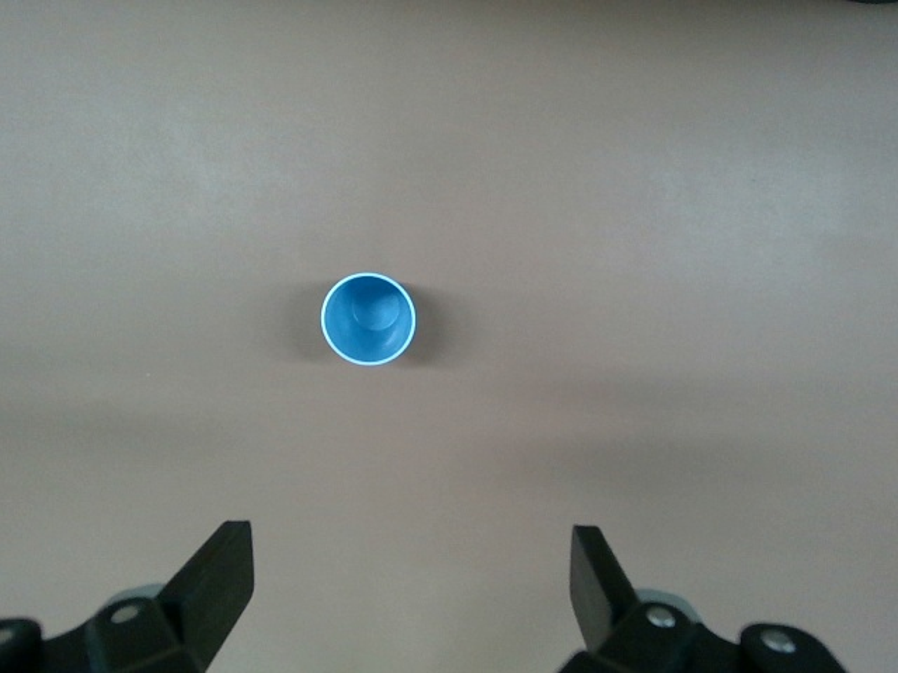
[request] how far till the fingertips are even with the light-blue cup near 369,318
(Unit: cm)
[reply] about 40.0 centimetres
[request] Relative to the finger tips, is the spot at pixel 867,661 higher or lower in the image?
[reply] lower
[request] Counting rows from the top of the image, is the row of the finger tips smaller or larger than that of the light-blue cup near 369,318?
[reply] larger
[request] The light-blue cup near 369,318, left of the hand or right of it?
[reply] left
